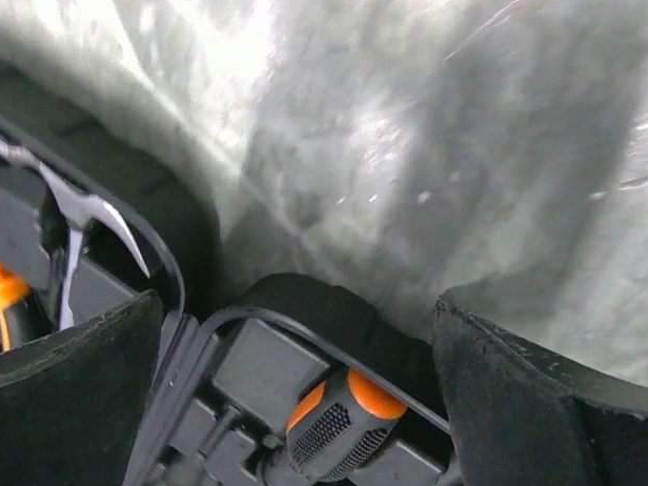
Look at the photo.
Q1. Depth of the point at 167,46 from the viewer?
A1. 13.9 centimetres

Q2. Depth of the point at 265,185 from the viewer?
A2. 15.2 centimetres

Q3. Depth of the point at 57,346 from the viewer?
A3. 9.4 centimetres

